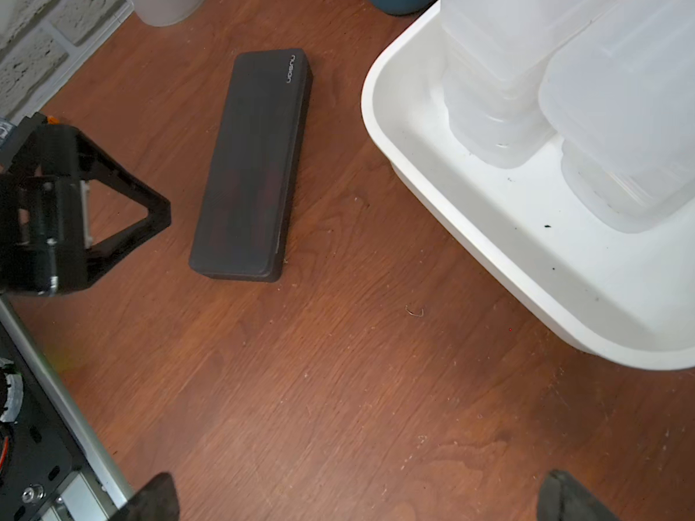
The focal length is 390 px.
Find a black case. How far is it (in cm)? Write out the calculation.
Position in the image: (247, 199)
Edges: (233, 279), (269, 51)
Apparent span = sqrt((269 - 233)**2 + (279 - 51)**2) = 231 px
True span ~ 19.8 cm
Distance from the camera = focal length * true span / apparent span = 390 * 19.8 / 231 = 33.4 cm
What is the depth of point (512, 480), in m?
0.241
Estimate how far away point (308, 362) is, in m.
0.290
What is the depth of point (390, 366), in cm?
27.6
